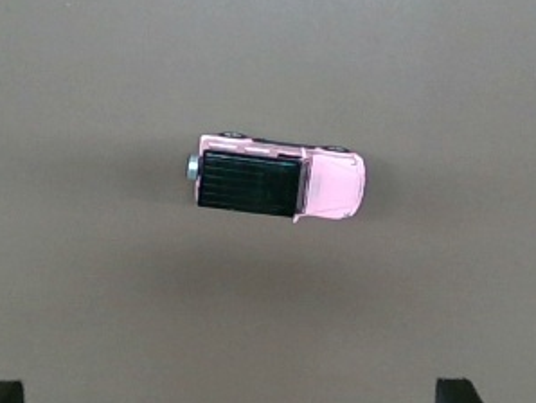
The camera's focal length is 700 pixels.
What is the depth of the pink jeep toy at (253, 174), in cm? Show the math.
Actual size ≈ 12.9 cm
Edge pixels: (187, 166), (364, 189)
Size in the image = sqrt((364 - 187)^2 + (189 - 166)^2) = 178 px
Distance = focal length * actual size / size in the image = 700 * 12.9 / 178 = 50.7 cm
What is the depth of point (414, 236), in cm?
55.1
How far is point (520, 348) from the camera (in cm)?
56.2
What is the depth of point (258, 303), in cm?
55.9
